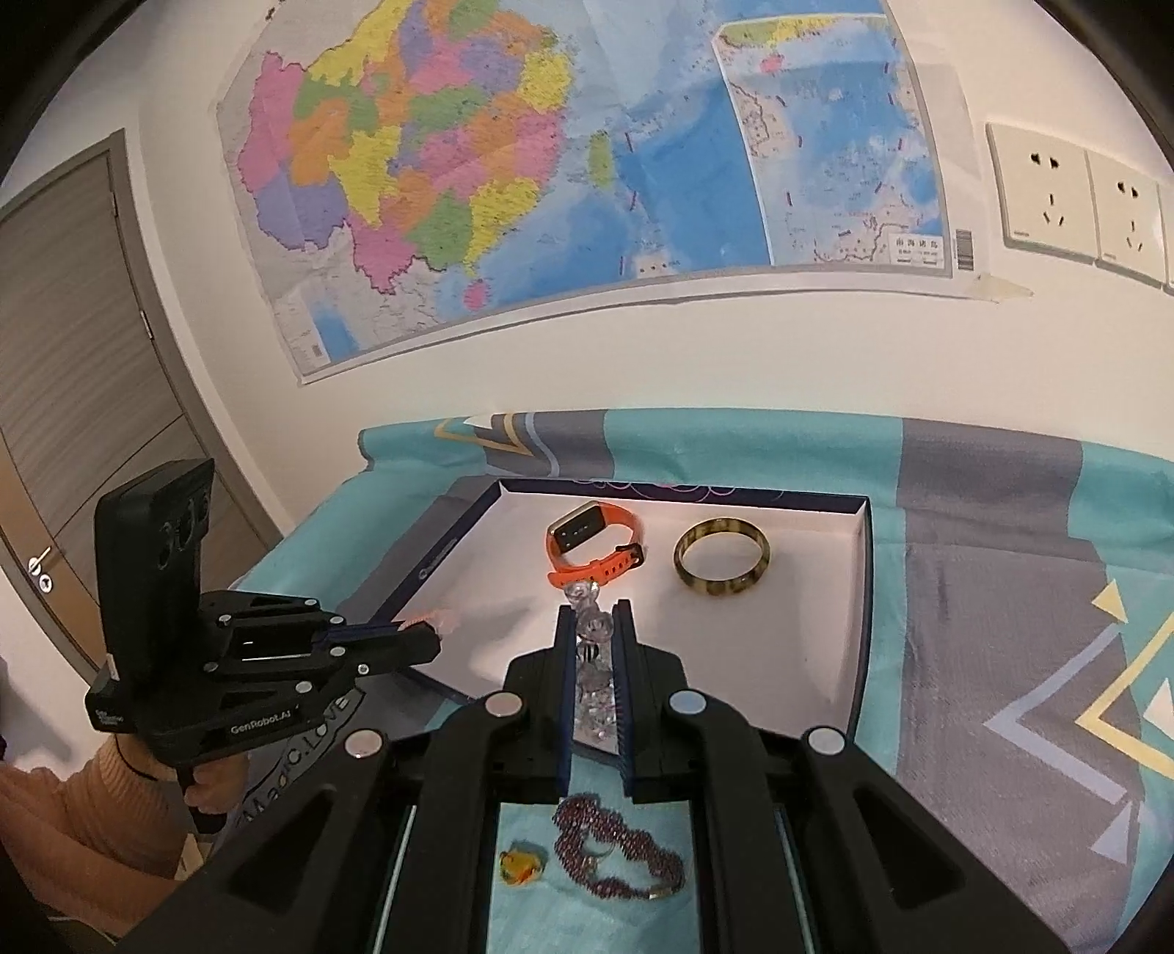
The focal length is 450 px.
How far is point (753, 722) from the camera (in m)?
0.19
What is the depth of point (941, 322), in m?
0.22
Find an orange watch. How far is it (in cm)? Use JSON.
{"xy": [580, 525], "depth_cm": 32.6}
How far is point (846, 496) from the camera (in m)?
0.25
